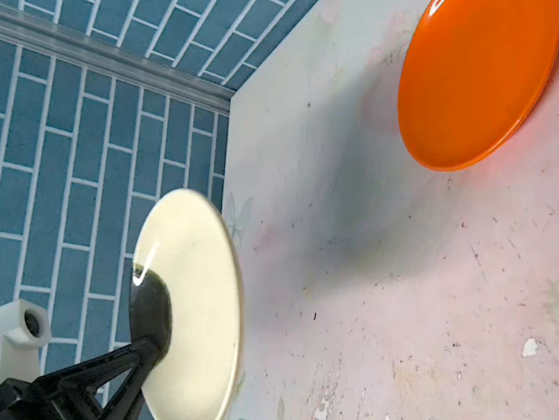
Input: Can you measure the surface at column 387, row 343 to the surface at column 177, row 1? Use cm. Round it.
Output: 54 centimetres
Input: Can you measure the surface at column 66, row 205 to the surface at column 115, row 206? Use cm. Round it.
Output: 7 centimetres
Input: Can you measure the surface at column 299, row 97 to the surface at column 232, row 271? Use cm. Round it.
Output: 38 centimetres
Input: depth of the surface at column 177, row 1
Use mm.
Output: 735 millimetres
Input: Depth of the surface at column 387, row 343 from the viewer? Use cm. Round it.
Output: 40 centimetres
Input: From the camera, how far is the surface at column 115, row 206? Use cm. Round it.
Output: 82 centimetres
